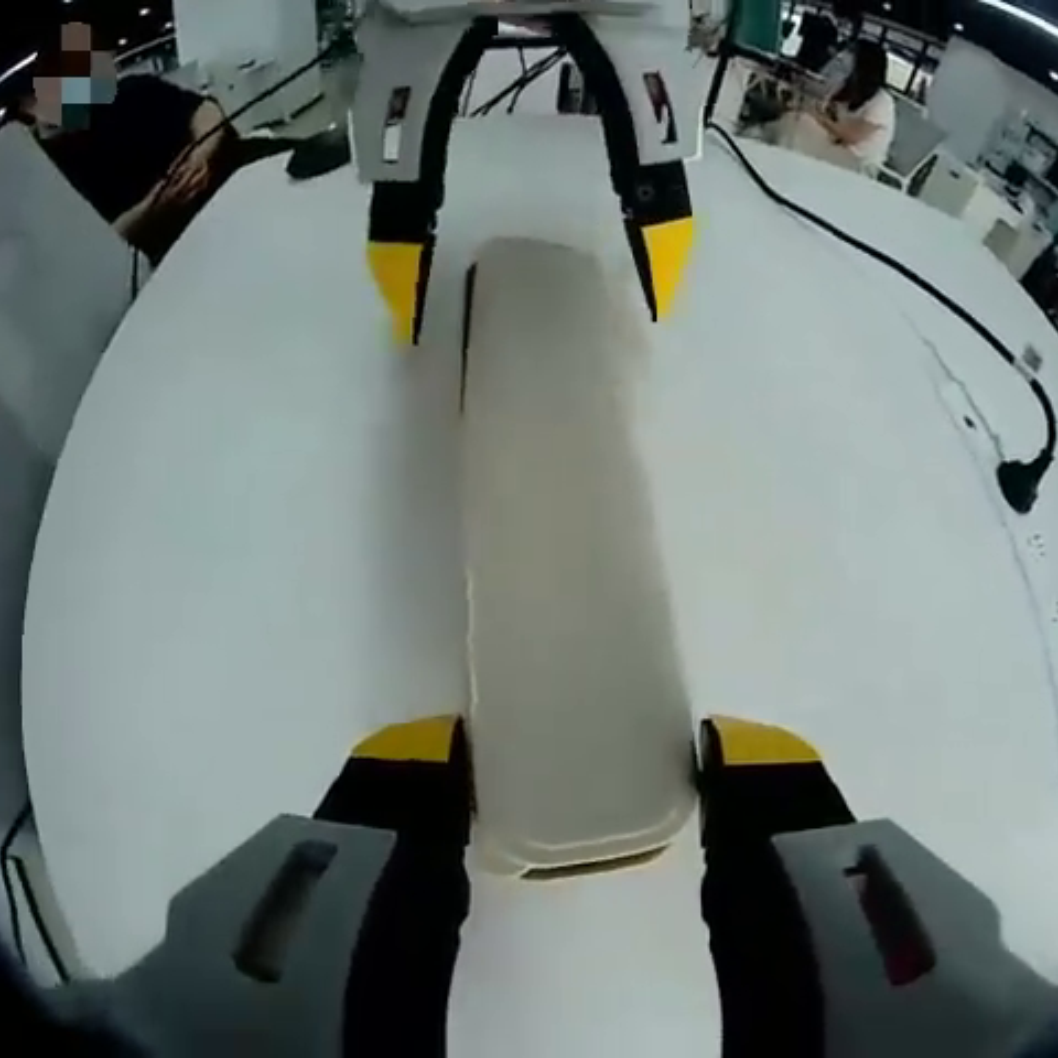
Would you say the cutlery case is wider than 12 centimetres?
no
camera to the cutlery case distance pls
Looks like 12.0 centimetres.
